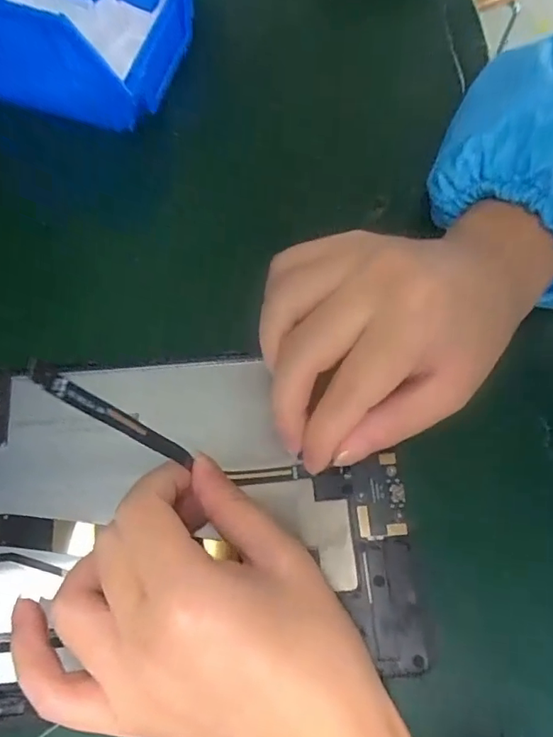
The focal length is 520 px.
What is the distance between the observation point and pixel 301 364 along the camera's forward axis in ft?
0.70

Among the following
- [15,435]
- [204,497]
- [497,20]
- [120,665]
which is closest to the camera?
[120,665]

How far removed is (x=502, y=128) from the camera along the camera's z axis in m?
0.27

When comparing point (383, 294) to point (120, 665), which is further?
point (383, 294)

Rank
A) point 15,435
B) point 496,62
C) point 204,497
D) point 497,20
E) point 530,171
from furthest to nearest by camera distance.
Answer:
point 497,20, point 496,62, point 530,171, point 15,435, point 204,497

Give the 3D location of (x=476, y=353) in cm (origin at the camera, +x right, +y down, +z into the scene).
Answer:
(8.2, -0.3, 22.2)

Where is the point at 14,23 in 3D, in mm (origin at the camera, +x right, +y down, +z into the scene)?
(-133, -170, 285)

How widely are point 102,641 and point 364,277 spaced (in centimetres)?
16.4

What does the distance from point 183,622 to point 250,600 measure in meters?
0.02

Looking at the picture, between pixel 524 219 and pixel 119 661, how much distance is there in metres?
0.25

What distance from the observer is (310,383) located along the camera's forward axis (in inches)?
8.43

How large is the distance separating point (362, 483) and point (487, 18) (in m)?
0.92

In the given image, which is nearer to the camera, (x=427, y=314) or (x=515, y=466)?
(x=427, y=314)

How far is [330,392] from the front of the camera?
0.688 feet

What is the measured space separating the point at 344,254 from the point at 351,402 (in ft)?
0.21

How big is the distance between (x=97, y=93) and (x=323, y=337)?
0.670 ft

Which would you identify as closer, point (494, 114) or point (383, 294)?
point (383, 294)

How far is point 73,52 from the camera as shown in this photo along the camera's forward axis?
288mm

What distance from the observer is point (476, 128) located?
27.3 centimetres

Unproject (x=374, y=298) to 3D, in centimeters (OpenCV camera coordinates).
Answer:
(3.7, -2.4, 20.7)

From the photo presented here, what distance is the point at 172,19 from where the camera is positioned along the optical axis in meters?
0.34

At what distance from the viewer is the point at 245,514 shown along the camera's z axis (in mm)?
194

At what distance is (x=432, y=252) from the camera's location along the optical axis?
0.23 meters
